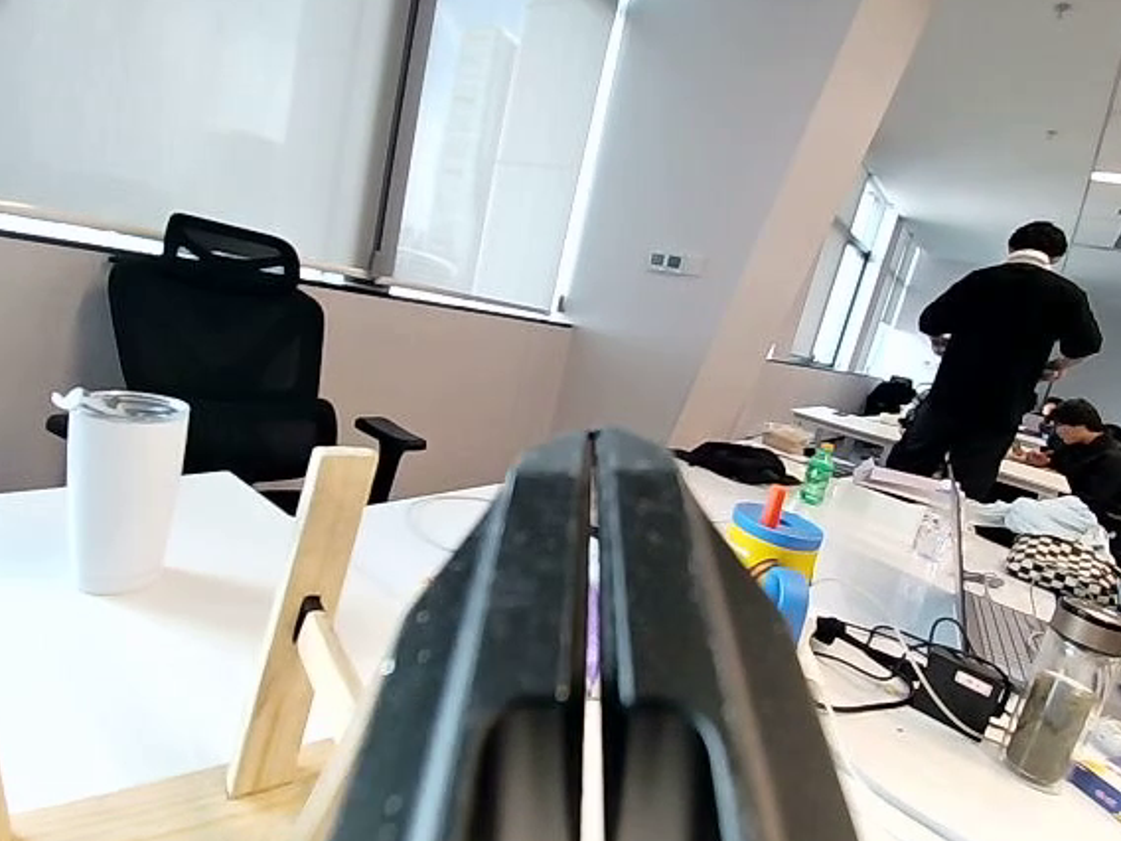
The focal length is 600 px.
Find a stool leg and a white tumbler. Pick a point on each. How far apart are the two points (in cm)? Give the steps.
Stool leg: at (306, 614), depth ≈ 25.0 cm
White tumbler: at (125, 484), depth ≈ 51.3 cm
Difference in the image plane ≈ 27.7 cm
Depth difference = 51.3 - 25.0 = 26.3 cm
Total distance = √(difference in the image plane² + depth difference²) = √(27.7² + 26.3²) = 38.2 cm
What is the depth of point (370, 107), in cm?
182.4
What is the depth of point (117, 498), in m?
0.515
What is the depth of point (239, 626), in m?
0.539
